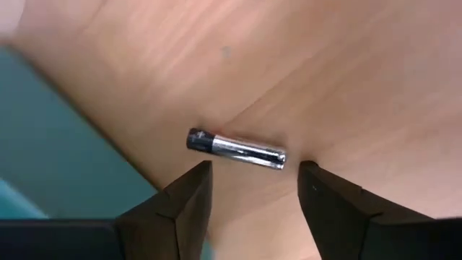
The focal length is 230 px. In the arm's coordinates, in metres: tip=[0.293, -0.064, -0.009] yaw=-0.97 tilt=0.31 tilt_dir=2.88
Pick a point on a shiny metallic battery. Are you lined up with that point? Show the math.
Shiny metallic battery: at (237, 149)
Going straight down, the gripper lands at: (255, 170)
Error right in the image ≈ -0.008 m
Error up in the image ≈ 0.014 m
Image right, in the arm's axes = (cos(yaw), sin(yaw)) = (cos(-0.97), sin(-0.97)) = (0.565, -0.825)
Image up, in the arm's axes = (-sin(yaw), cos(yaw)) = (0.825, 0.565)
Move = error right · image right + error up · image up = -0.008 · (0.565, -0.825) + 0.014 · (0.825, 0.565) = (0.007, 0.015) m
New position = tip + move = (0.293, -0.064) + (0.007, 0.015) = (0.300, -0.049) m
Length of the move = √(0.007² + 0.015²) = 0.017 m
Lined up (within 0.02 m)? 0.017 < 0.02, so yes
